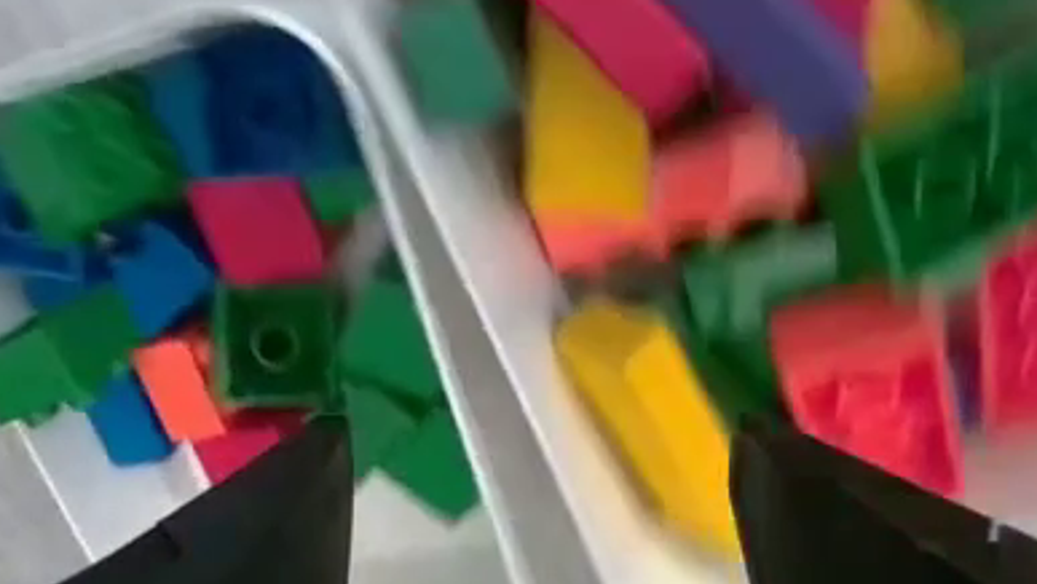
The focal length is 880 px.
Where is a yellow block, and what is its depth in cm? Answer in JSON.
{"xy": [620, 352], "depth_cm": 19.1}
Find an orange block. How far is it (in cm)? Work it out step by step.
Position in the image: (858, 341)
Edges: (792, 408), (948, 385)
Size in the image = √((948 − 792)² + (408 − 385)²) = 158 px
True size ≈ 3.4 cm
Depth = focal length × true size ÷ size in the image = 880 × 3.4 ÷ 158 = 18.9 cm
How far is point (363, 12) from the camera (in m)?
0.155
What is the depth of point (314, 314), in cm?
24.2
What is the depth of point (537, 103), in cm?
18.5
